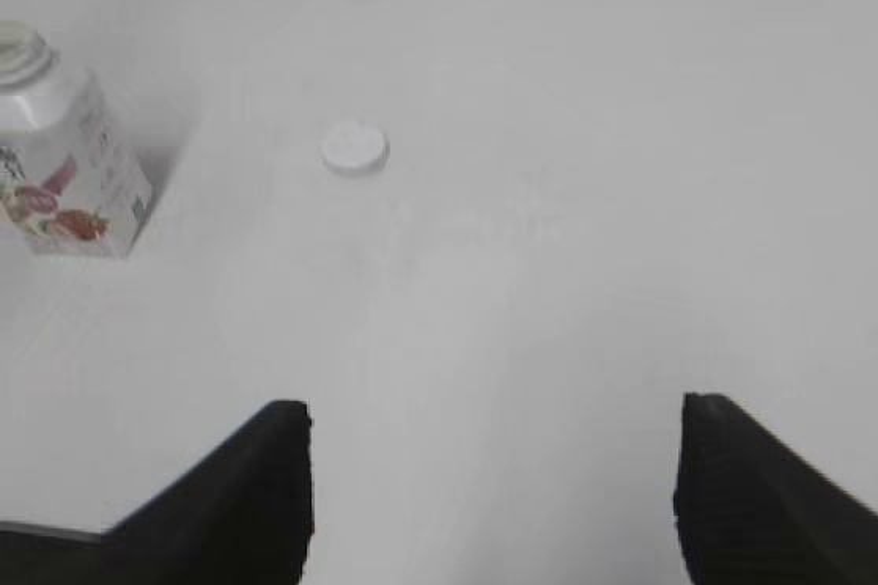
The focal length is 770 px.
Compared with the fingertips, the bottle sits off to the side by 0.20 m to the left.
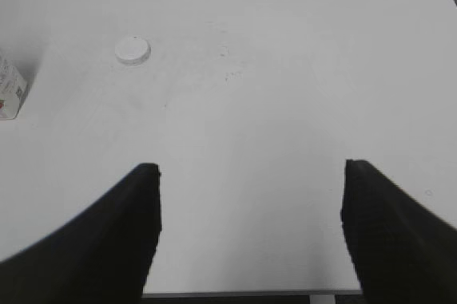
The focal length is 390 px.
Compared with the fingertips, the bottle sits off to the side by 0.24 m to the left.
